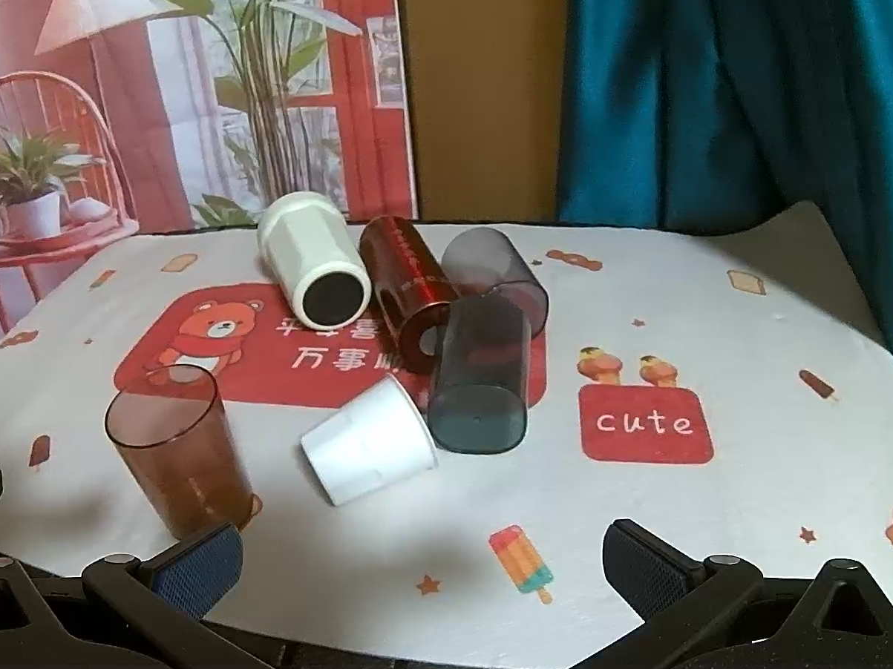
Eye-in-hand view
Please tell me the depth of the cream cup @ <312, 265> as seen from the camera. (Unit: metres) Somewhere near 0.436 m.
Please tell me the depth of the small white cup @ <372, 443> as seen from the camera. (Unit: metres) Somewhere near 0.307 m.
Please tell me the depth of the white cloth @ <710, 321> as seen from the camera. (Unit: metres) Somewhere near 0.452 m.
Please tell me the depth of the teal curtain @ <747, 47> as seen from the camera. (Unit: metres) Somewhere near 0.370 m.
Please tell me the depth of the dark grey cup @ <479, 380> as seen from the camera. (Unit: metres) Somewhere near 0.322 m.
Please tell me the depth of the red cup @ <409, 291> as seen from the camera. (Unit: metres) Somewhere near 0.413 m.
